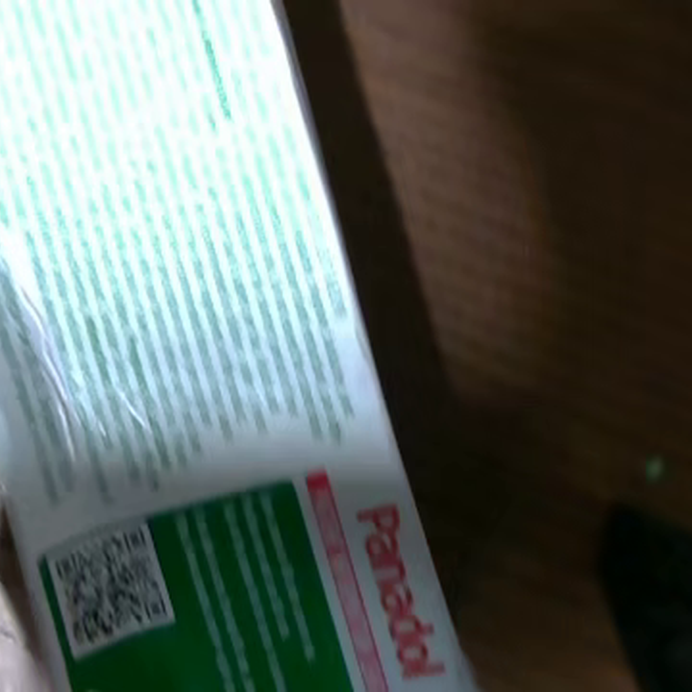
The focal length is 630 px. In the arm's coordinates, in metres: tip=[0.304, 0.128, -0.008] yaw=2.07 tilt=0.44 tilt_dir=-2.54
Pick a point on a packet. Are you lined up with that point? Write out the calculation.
Packet: at (95, 122)
Spot straight below the gripper: (269, 572)
Offset right in the picture: about -0.019 m
Offset up in the picture: about 0.061 m
Picture right, in the arm's axes = (cos(yaw), sin(yaw)) = (cos(2.07), sin(2.07)) = (-0.479, 0.878)
Picture up, in the arm's axes = (-sin(yaw), cos(yaw)) = (-0.878, -0.479)
Move = offset right * picture right + offset up * picture up = -0.019 * (-0.479, 0.878) + 0.061 * (-0.878, -0.479) = (-0.044, -0.046) m
New position = tip + move = (0.304, 0.128) + (-0.044, -0.046) = (0.260, 0.082) m
Distance to move = sqrt((-0.044)^2 + (-0.046)^2) = 0.064 m
Lined up (within 0.02 m)? 0.064 >= 0.02, so no
